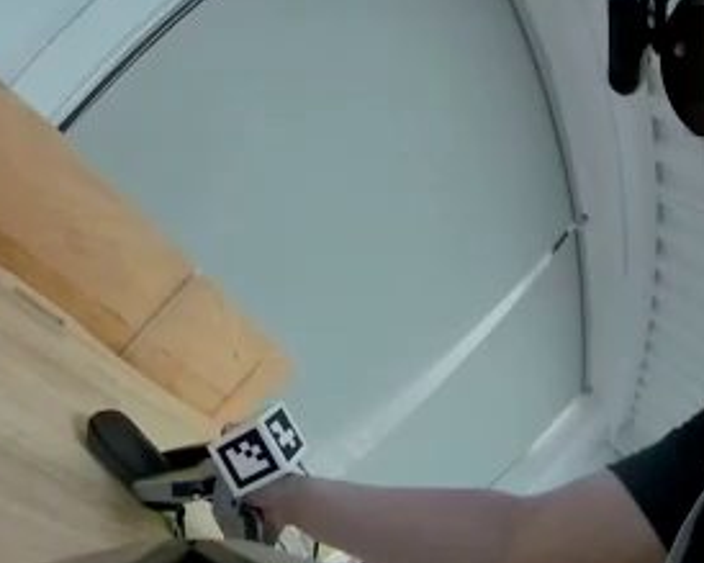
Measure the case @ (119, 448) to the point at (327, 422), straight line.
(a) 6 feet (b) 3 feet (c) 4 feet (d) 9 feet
(c) 4 feet
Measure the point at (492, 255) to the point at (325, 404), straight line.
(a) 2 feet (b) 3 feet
(b) 3 feet
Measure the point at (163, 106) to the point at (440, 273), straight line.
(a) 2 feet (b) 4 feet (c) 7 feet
(b) 4 feet
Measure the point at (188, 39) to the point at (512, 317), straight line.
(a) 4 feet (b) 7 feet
(b) 7 feet
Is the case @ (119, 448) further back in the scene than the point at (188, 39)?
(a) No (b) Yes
(a) No
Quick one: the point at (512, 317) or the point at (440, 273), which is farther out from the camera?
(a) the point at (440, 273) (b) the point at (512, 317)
(b) the point at (512, 317)
